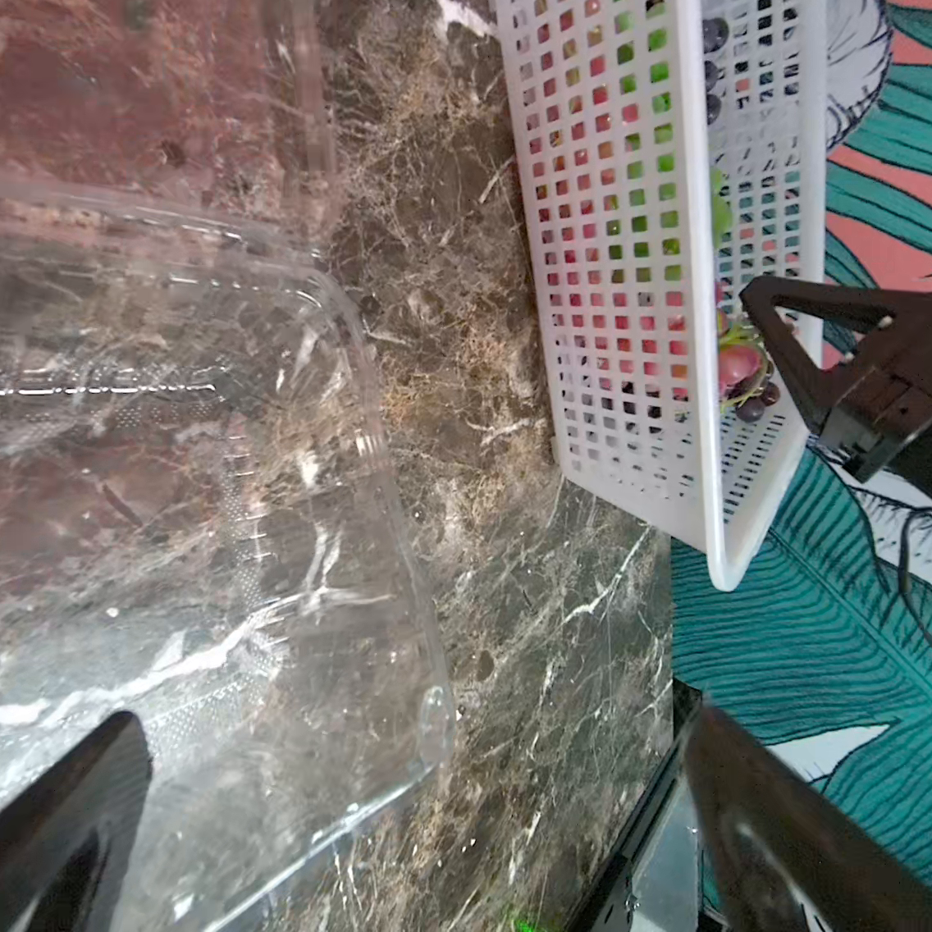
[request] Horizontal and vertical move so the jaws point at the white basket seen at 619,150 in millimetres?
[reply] 89 mm right and 79 mm up.
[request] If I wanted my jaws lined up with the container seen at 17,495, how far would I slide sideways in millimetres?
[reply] 106 mm left.
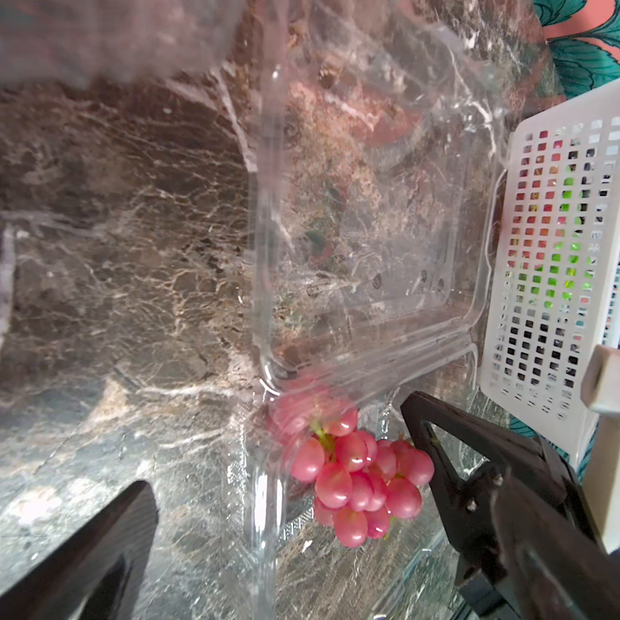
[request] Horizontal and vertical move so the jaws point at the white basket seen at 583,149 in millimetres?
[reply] 222 mm right and 62 mm up.
